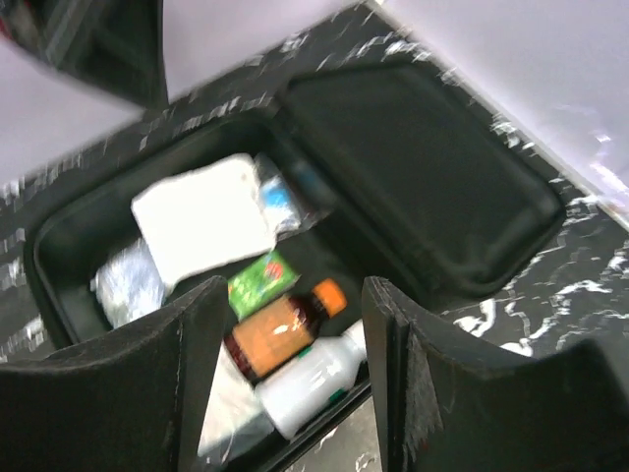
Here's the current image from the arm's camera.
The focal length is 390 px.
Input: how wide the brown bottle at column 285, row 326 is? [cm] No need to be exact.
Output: 4
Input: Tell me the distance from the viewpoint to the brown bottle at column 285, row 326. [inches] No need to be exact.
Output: 12
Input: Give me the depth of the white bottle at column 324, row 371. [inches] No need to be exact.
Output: 11
